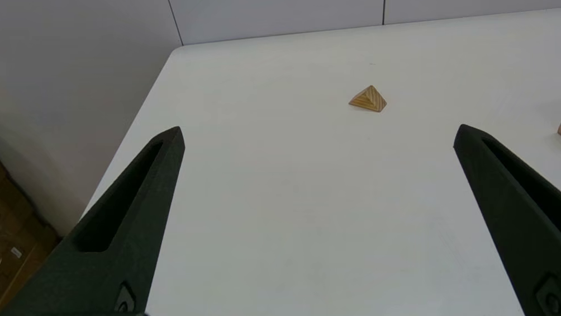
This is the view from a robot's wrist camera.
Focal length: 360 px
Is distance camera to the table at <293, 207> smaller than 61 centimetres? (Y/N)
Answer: Y
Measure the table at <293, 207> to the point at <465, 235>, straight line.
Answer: ~16.8 centimetres
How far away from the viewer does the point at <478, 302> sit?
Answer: ~28.1 centimetres
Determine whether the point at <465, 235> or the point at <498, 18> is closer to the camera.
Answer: the point at <465, 235>
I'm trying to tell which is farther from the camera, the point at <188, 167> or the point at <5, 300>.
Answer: the point at <5, 300>
